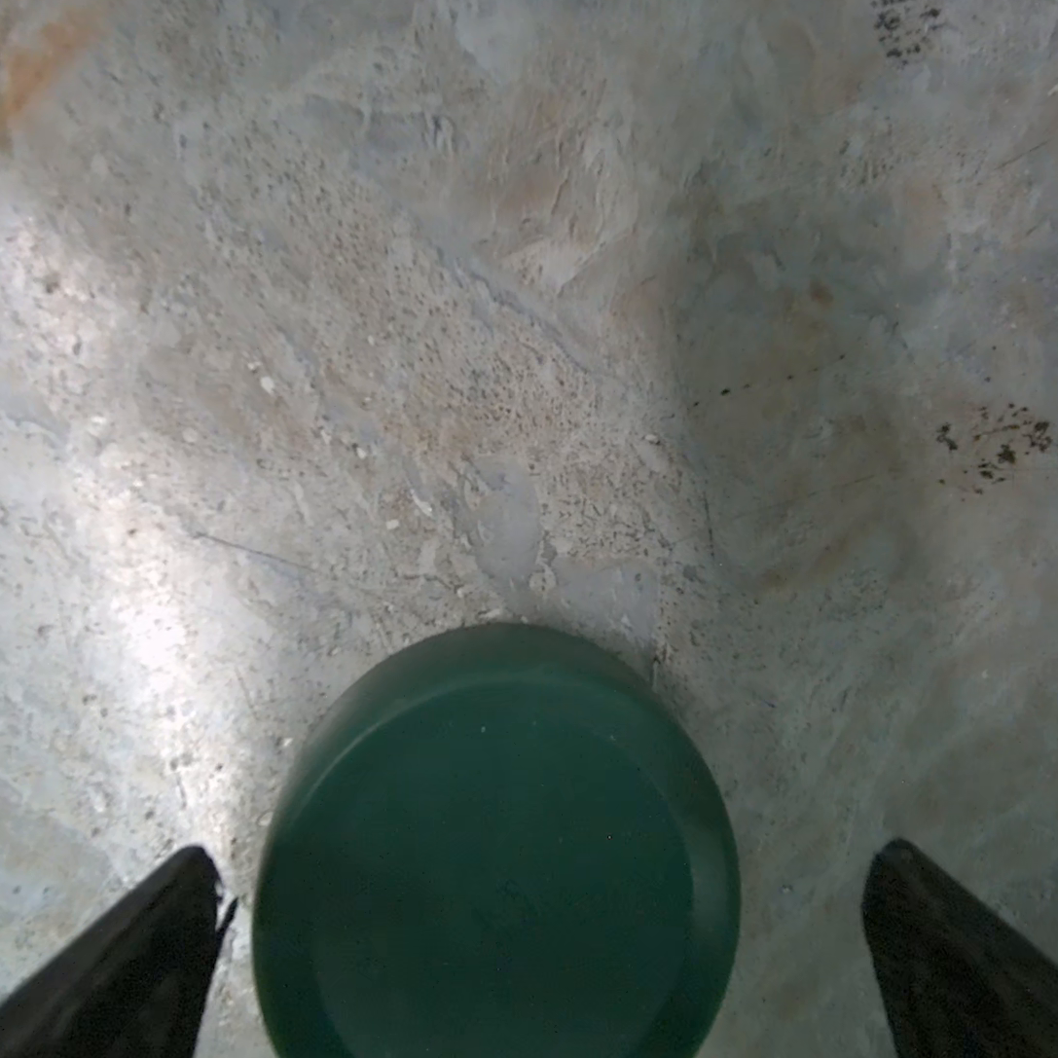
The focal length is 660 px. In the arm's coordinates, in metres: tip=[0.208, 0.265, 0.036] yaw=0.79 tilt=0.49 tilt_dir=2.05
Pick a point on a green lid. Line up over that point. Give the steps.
Green lid: pixel (495, 916)
Spot straight below the gripper: (524, 851)
Gap right in the picture ≈ -0.004 m
Gap up in the picture ≈ -0.010 m
Picture right, in the arm's axes = (cos(yaw), sin(yaw)) = (cos(0.79), sin(0.79)) = (0.704, 0.710)
Picture up, in the arm's axes = (-sin(yaw), cos(yaw)) = (-0.710, 0.704)
Move = gap right × picture right + gap up × picture up = -0.004 × (0.704, 0.710) + (-0.010) × (-0.710, 0.704) = (0.004, -0.010) m
Goal = tip + move = (0.208, 0.265) + (0.004, -0.010) = (0.212, 0.255) m
Length of the move = √(0.004² + (-0.010)²) = 0.011 m
Lined up before the move (within 0.02 m)? 0.011 < 0.02, so yes
